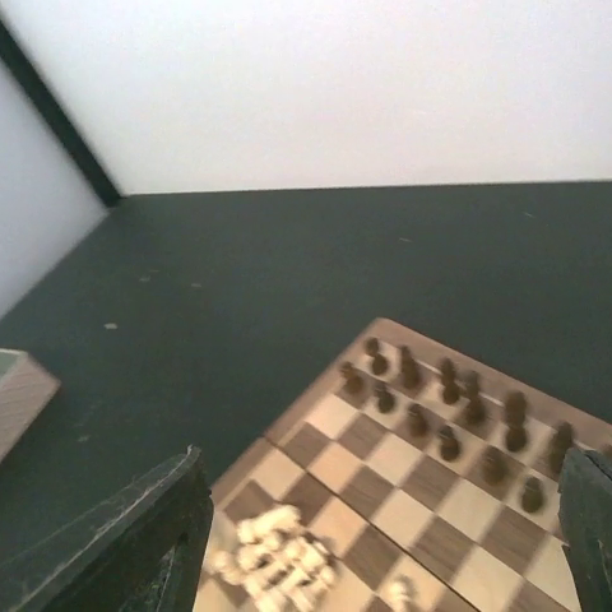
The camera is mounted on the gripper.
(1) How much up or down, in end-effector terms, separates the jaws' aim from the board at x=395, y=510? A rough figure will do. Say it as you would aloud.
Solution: eighteen centimetres down
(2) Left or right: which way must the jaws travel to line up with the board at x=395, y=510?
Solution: right
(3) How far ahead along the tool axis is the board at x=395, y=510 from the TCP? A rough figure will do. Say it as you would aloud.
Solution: sixteen centimetres
